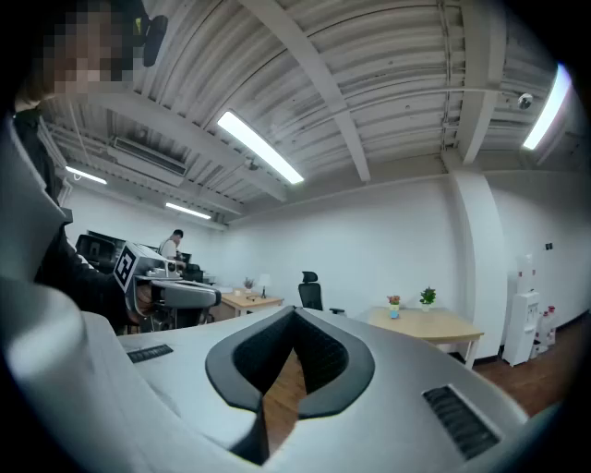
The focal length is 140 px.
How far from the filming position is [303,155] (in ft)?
8.31

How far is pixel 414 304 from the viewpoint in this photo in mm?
1713

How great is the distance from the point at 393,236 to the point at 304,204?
2176mm

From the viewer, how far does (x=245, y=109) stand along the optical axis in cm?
158.4

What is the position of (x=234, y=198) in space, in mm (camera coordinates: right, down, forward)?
(-2059, -1307, 4498)

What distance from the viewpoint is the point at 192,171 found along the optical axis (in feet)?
9.80

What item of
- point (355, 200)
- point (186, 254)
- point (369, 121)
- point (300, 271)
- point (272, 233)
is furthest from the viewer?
point (186, 254)

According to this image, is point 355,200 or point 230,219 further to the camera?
point 230,219

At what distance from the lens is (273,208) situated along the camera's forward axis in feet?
13.02

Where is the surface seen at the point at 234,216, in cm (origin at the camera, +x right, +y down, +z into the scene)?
(-244.5, -79.6, 541.2)

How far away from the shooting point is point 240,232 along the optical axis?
503.1 centimetres

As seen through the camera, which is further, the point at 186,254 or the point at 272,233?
the point at 186,254

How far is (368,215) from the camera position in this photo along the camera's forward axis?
2505 millimetres

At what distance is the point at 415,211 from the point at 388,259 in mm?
995

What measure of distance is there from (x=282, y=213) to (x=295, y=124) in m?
2.38

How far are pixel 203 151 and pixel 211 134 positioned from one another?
378mm

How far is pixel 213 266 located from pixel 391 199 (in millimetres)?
6789

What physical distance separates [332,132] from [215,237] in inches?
245.80

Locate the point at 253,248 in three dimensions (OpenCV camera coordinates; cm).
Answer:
(-129.5, 38.3, 435.3)

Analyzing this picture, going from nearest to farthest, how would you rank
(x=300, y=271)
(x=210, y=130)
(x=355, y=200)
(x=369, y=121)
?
(x=369, y=121) → (x=210, y=130) → (x=355, y=200) → (x=300, y=271)

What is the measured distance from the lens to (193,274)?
11.309 ft

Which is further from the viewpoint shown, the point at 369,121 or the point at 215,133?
the point at 215,133

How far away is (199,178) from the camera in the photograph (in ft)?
10.89
